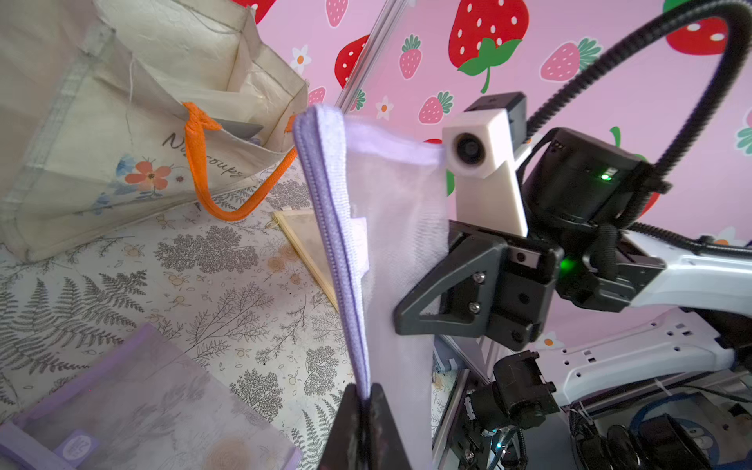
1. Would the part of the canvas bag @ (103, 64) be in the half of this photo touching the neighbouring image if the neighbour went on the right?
no
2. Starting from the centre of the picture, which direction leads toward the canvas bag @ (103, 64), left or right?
left
